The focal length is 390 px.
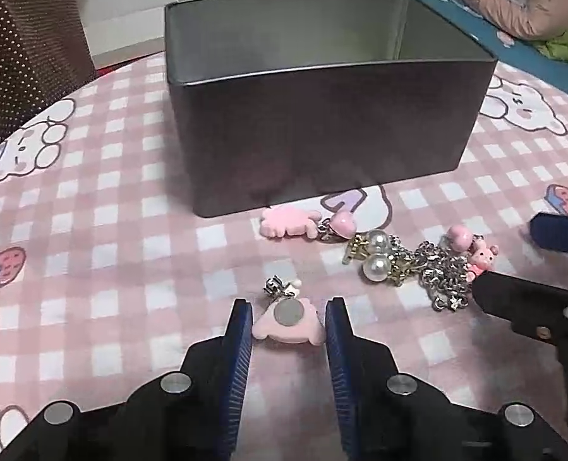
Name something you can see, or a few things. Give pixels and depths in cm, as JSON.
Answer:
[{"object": "pink charm", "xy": [286, 320], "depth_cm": 13.3}]

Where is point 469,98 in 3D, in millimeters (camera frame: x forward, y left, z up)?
(159, -85, 60)

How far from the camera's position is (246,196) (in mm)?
171

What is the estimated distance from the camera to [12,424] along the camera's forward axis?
110 mm

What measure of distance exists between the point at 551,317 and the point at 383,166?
4.12 inches

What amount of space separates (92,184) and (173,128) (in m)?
0.058

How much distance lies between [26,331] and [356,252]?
0.476 ft

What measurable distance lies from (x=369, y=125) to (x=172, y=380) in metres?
0.125

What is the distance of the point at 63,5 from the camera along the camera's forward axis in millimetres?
678

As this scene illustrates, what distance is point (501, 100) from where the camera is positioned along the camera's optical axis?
0.816 ft

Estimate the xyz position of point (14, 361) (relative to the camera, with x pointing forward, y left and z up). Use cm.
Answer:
(12.6, 11.0, -5.5)

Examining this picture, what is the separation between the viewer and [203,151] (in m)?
0.145

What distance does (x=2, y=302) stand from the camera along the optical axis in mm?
142

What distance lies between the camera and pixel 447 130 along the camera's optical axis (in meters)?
0.172

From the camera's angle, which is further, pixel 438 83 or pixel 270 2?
pixel 270 2

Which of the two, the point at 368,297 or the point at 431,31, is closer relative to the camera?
the point at 368,297

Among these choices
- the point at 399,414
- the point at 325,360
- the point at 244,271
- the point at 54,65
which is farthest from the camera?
the point at 54,65

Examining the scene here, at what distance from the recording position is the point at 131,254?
0.528 ft
